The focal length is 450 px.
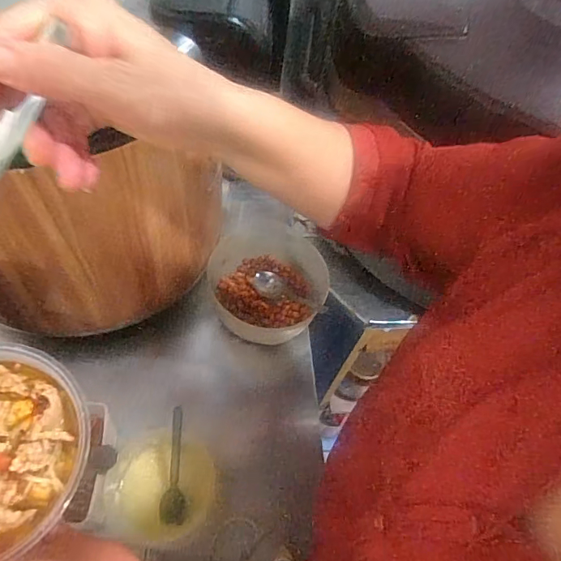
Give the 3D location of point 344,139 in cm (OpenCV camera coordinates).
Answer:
(4.9, -10.8, 34.6)

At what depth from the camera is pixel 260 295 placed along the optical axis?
643mm

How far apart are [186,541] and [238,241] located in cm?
37.2

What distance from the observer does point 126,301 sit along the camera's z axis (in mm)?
530

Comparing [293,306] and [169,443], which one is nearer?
[169,443]

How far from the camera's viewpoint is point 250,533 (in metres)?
0.500

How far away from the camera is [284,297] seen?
65.0 centimetres

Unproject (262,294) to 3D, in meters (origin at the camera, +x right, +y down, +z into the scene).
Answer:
(-0.026, 0.020, 0.644)

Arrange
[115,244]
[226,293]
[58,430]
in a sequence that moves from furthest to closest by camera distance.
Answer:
1. [226,293]
2. [115,244]
3. [58,430]

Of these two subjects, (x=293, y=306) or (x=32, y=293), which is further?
(x=293, y=306)

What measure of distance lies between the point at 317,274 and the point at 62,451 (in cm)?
42.8

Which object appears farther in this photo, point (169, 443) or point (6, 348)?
point (169, 443)

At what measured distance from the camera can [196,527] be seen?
492 mm

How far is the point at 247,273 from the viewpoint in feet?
2.160

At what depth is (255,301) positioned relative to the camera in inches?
25.04

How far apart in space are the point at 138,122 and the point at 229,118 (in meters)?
0.055

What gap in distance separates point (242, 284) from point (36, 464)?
1.250 feet

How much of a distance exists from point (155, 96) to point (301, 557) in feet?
1.576

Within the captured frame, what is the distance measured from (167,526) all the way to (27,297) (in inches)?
11.08

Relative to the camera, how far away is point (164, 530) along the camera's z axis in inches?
18.88

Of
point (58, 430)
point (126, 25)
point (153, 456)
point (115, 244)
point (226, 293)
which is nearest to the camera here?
point (126, 25)

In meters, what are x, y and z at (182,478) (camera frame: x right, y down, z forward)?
(-0.111, 0.224, 0.514)

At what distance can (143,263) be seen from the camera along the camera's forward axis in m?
0.501
